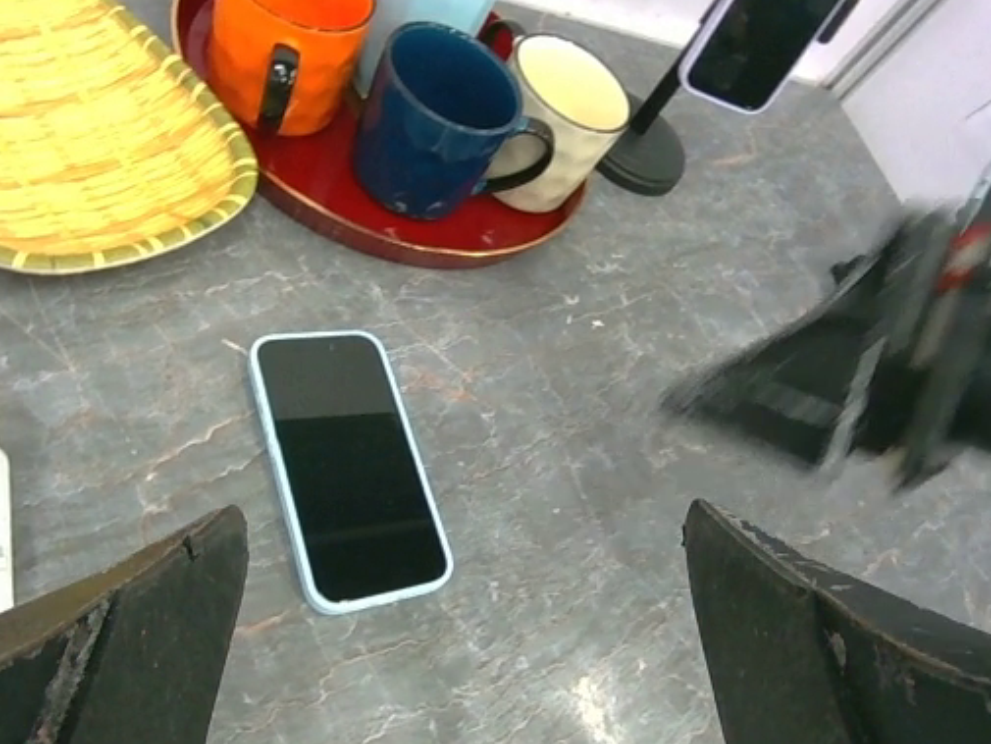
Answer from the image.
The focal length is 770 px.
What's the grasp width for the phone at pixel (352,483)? 7.6 centimetres
